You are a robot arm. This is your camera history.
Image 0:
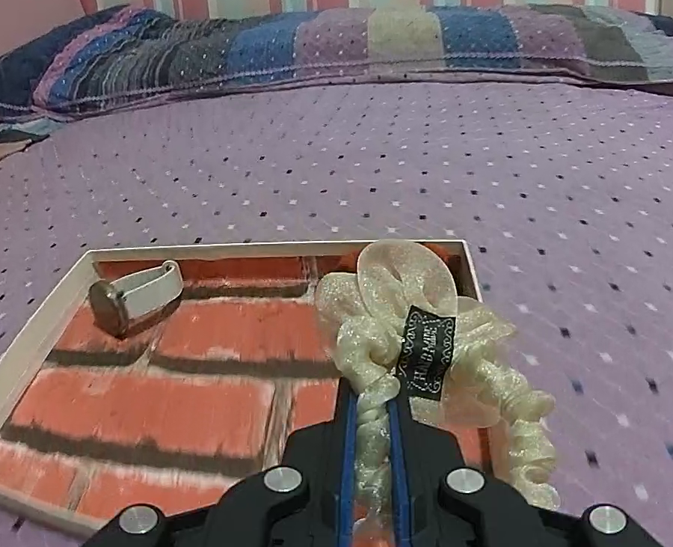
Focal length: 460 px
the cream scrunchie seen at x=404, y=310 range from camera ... 11.9 cm
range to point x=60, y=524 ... 18.5 cm
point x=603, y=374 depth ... 25.5 cm
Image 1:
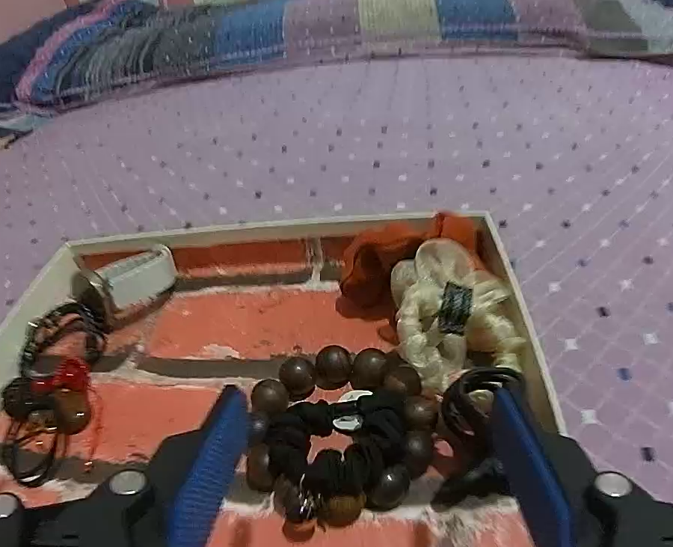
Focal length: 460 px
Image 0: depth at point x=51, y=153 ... 83.3 cm
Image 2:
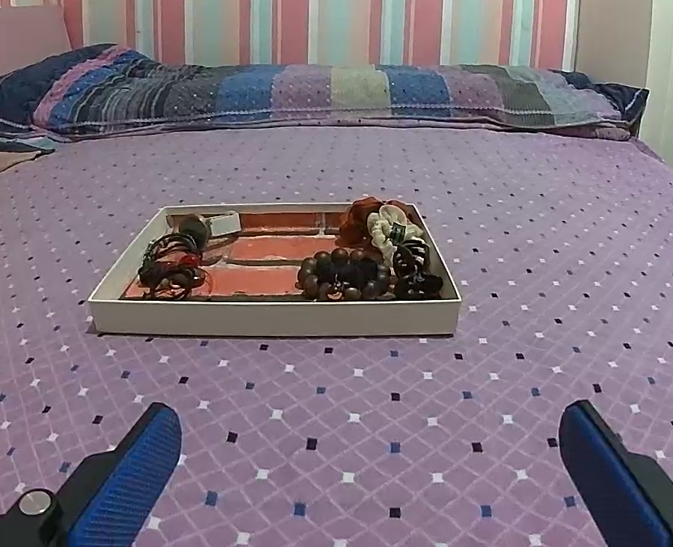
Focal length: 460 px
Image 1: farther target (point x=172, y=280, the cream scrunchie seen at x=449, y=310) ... point x=172, y=280
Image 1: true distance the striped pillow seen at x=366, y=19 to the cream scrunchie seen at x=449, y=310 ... 84.3 cm
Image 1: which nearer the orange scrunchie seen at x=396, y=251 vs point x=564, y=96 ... the orange scrunchie seen at x=396, y=251
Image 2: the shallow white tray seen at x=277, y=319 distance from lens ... 38.2 cm
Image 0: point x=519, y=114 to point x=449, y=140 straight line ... 20.5 cm
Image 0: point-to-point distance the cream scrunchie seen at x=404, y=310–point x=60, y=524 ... 21.4 cm
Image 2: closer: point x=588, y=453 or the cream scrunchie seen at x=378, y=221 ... point x=588, y=453
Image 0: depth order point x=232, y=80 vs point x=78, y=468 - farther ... point x=232, y=80
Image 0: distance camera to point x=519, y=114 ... 70.2 cm
